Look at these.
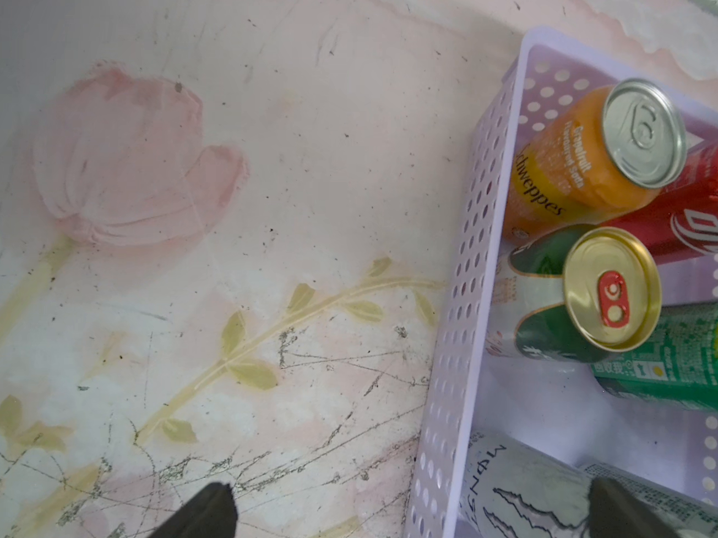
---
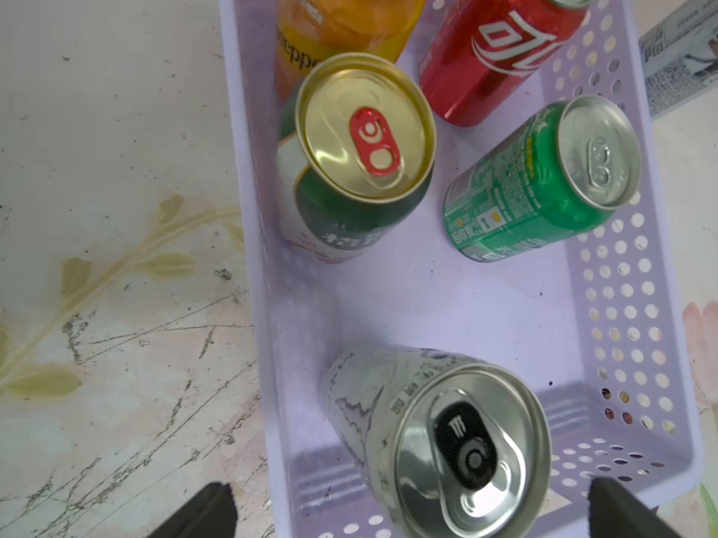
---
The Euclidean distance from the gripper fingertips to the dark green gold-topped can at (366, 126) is 0.119 m.
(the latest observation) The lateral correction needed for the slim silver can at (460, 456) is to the right.
